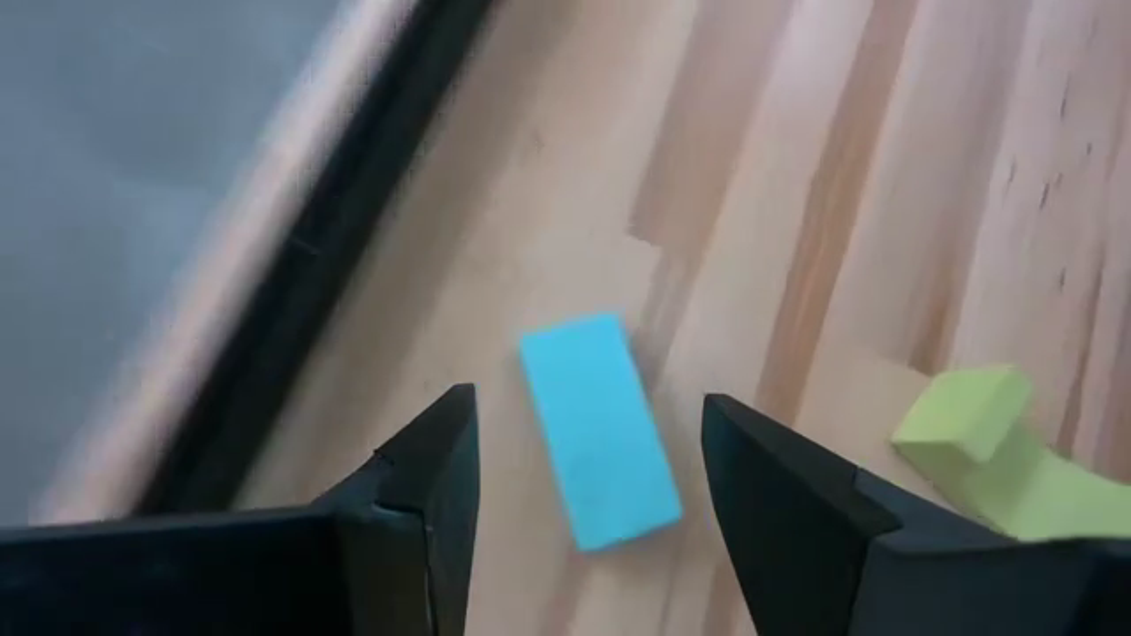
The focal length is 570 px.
Determine whether the cyan block at x=610, y=465 is wider than 1 centimeter. Return a boolean.
Answer: True
Distance from the cyan block at x=610, y=465 to the lime green block at x=964, y=440? In cm, please.
Answer: 9.7
how long the cyan block at x=610, y=465 is? In cm, please.
Answer: 6.1
